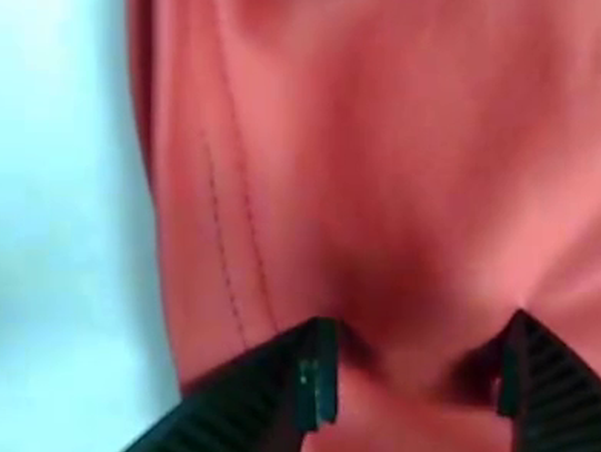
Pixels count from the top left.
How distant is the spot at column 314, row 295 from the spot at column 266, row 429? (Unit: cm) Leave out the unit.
3.1

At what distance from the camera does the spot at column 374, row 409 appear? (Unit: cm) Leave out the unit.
13.5

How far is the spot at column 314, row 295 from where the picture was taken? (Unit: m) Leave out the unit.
0.127

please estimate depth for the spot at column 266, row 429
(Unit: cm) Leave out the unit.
10.1

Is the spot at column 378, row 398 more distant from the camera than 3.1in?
yes

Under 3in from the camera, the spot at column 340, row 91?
no

